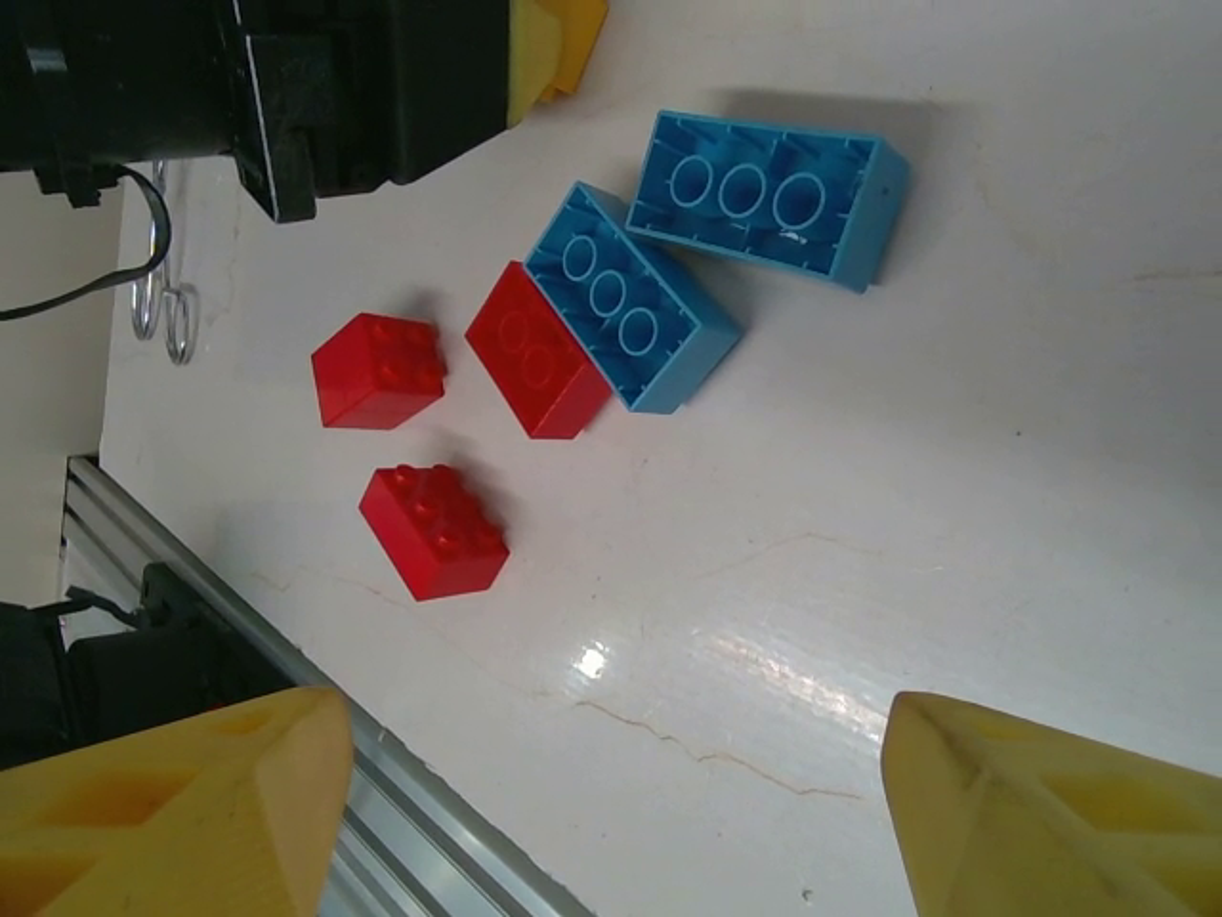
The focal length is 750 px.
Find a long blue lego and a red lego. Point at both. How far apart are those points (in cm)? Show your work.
Long blue lego: pixel (652, 329), depth ≈ 20.6 cm
Red lego: pixel (524, 344), depth ≈ 23.2 cm
Gap in the image plane ≈ 3.8 cm
Depth gap = 23.2 − 20.6 = 2.6 cm
Total distance = √(gap in the image plane² + depth gap²) = √(3.8² + 2.6²) = 4.6 cm
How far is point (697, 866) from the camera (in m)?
0.21
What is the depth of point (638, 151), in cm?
23.0
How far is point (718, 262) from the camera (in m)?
0.21
